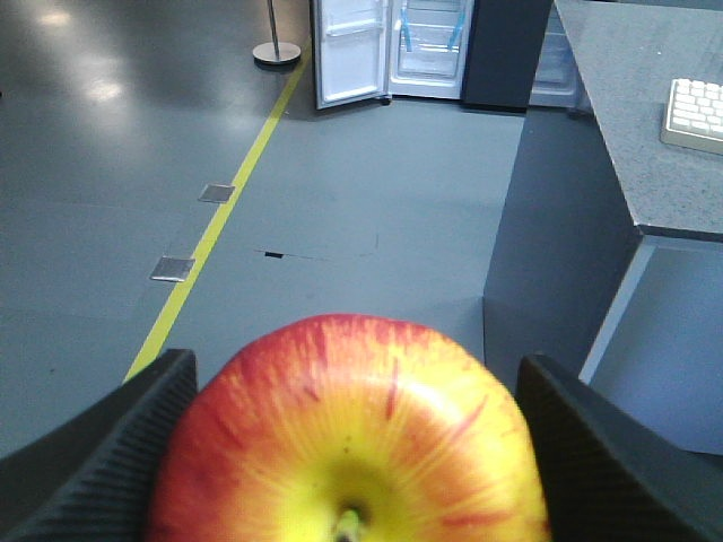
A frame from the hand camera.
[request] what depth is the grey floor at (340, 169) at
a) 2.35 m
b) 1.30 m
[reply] a
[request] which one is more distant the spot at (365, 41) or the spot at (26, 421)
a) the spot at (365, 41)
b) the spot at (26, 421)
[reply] a
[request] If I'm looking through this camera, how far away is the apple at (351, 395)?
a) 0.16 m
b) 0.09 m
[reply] b
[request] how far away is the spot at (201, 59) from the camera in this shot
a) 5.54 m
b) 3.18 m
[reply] b
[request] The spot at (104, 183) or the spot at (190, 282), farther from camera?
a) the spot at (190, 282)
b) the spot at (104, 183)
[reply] b
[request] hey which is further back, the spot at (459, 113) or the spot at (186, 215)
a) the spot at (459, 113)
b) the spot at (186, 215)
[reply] a
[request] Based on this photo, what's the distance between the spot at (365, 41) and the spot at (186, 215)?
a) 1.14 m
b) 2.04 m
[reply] a
